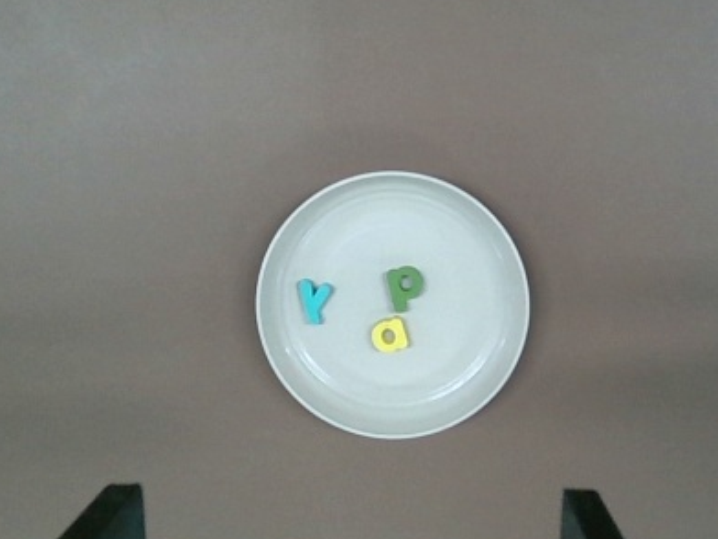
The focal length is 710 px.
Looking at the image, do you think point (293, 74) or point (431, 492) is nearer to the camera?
point (293, 74)

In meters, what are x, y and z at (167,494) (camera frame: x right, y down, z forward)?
(-0.153, 0.180, 0.584)

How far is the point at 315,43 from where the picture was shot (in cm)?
50.9

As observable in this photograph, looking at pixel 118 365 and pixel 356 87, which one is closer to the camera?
pixel 356 87

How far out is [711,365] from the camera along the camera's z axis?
0.517m

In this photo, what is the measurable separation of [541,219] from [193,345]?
28.2 centimetres

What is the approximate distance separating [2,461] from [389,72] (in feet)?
1.436

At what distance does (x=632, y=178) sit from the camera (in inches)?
19.71

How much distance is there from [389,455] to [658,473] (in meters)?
0.209

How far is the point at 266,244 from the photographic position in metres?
0.540

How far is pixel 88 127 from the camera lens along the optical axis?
538 mm

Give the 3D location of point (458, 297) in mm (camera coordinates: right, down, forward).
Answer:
(75, 21, 525)

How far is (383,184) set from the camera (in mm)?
506

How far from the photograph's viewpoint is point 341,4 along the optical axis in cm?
50.2

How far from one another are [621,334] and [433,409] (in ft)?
0.500

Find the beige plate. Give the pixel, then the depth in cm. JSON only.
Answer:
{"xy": [446, 393], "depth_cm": 53.5}

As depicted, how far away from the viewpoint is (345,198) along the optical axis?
0.514m
